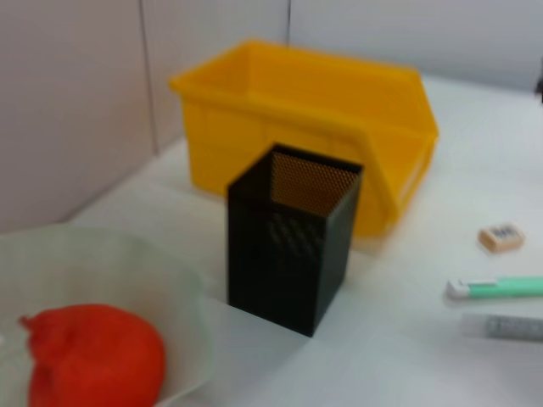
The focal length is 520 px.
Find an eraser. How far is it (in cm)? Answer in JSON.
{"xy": [502, 237], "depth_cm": 45.2}
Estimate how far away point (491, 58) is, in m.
0.798
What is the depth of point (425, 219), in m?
0.495
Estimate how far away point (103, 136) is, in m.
0.491
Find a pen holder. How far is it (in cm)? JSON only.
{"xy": [299, 224], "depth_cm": 32.1}
